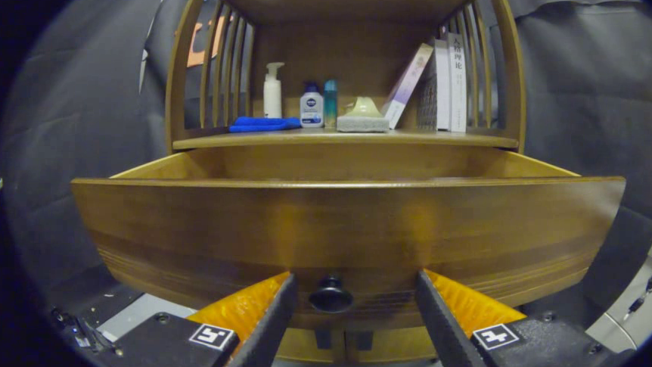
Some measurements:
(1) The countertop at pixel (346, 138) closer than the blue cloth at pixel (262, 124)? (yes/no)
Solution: yes
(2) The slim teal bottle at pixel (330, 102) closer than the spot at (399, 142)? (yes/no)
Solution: no
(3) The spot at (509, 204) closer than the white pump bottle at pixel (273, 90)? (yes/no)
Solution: yes
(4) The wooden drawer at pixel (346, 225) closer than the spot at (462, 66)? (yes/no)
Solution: yes
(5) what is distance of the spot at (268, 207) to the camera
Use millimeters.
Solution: 135 mm
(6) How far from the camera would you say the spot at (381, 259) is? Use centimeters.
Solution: 13.9 cm
